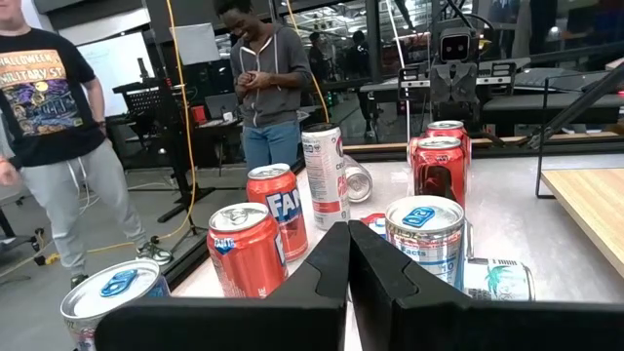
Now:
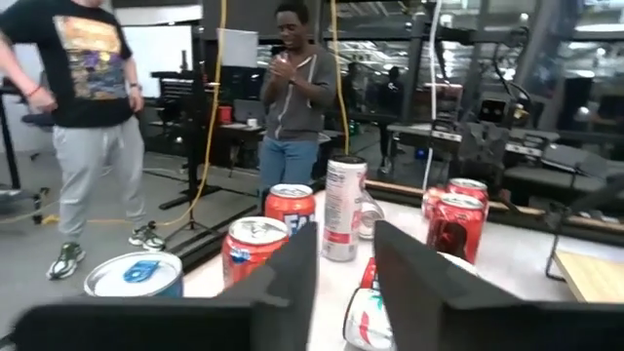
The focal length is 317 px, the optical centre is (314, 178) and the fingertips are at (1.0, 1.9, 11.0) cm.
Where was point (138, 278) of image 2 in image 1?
[117, 290]
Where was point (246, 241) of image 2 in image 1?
[227, 230]
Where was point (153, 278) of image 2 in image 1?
[132, 287]
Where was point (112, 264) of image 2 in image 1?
[90, 283]
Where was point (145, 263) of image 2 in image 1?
[123, 274]
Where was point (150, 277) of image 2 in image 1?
[129, 286]
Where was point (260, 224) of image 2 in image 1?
[239, 210]
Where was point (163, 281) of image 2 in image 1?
[142, 287]
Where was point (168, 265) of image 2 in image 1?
[146, 270]
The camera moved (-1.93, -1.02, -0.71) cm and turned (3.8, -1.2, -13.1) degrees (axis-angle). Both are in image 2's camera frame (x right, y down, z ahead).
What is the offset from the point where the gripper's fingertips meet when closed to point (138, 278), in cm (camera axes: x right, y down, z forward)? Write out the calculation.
Match in image 1: (117, 290)
Lens distortion: small
With the camera's turn undone = (117, 290) rotated by (-3.8, 1.2, 13.1) degrees = (99, 265)
Shift in x = 99 - 138 = -39 px
Pixels from centre = 99 - 314 = -215 px
Depth = (focal length × move right - pixels from centre × move ahead) / shift = (317 × (-1.93) - (-215) × (-0.71)) / (-39) = (-611.81 - 152.65) / (-39) = -764.46 / (-39) = 19.6 cm
Right of the camera = (x - centre x) × depth / focal length = (138 - 314) × 19.6 / 317 = -10.9 cm
Down from the camera = (y - centre y) × depth / focal length = (278 - 178) × 19.6 / 317 = 6.2 cm
Offset = (right, down, depth) - fingertips = (-10.9, 6.2, 19.6) - (1.0, 1.9, 11.0) = (-11.9, 4.3, 8.6) cm
Would closing now pinch that exact spot? no
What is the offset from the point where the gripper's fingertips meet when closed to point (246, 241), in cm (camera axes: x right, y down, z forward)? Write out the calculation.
Match in image 1: (227, 230)
Lens distortion: small
With the camera's turn undone = (227, 230) rotated by (-3.8, 1.2, 13.1) degrees = (221, 231)
Shift in x = 221 - 246 = -25 px
Pixels from centre = 221 - 314 = -93 px
Depth = (focal length × move right - pixels from centre × move ahead) / shift = (317 × (-1.93) - (-93) × (-0.71)) / (-25) = (-611.81 - 66.03) / (-25) = -677.84 / (-25) = 27.1 cm
Right of the camera = (x - centre x) × depth / focal length = (246 - 314) × 27.1 / 317 = -5.8 cm
Down from the camera = (y - centre y) × depth / focal length = (241 - 178) × 27.1 / 317 = 5.4 cm
Offset = (right, down, depth) - fingertips = (-5.8, 5.4, 27.1) - (1.0, 1.9, 11.0) = (-6.8, 3.5, 16.1) cm
Would closing now pinch that exact spot? no
